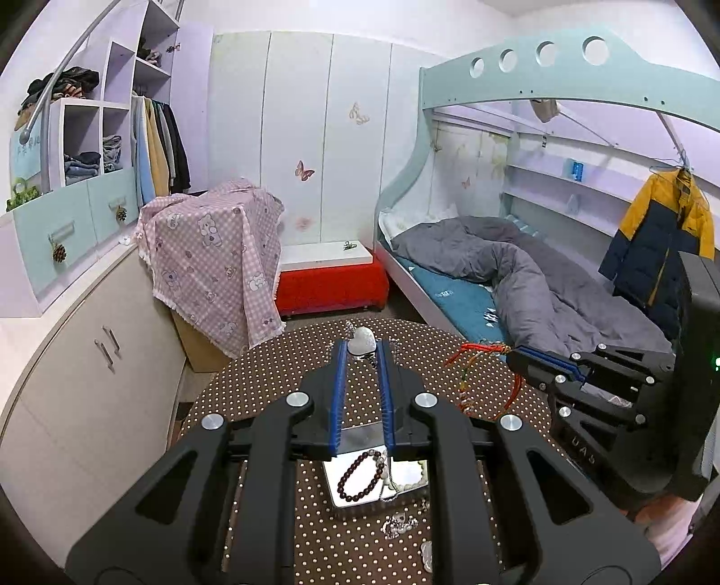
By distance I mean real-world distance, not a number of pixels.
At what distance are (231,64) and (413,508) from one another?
1.973 meters

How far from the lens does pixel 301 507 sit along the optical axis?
0.228 metres

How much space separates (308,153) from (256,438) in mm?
1740

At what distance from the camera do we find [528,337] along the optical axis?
2.496ft

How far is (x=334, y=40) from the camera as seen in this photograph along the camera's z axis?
124.9 centimetres

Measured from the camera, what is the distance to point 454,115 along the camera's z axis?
1.630 metres

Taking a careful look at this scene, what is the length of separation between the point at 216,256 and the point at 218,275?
0.257ft

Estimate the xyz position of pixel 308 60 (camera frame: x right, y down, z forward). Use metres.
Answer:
(-0.317, -1.323, 1.285)

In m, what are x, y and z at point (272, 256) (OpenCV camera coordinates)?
(-0.467, -0.118, 1.407)

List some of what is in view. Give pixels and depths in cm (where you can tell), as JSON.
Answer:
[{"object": "red cord bracelet", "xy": [476, 348]}, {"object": "cupboard", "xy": [90, 383]}, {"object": "dark bead bracelet", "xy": [362, 474]}, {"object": "red box", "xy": [330, 285], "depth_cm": 161.1}, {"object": "white heart pendant", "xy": [362, 339]}]

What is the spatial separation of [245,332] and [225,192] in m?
0.706

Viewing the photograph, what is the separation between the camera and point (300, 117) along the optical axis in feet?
4.766

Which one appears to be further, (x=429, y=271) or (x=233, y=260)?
(x=429, y=271)

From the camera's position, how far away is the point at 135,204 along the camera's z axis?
868 mm

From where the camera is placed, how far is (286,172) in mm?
1589

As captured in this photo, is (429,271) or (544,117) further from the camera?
(429,271)

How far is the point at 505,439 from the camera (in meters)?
0.060

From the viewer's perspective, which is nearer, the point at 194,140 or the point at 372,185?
the point at 194,140
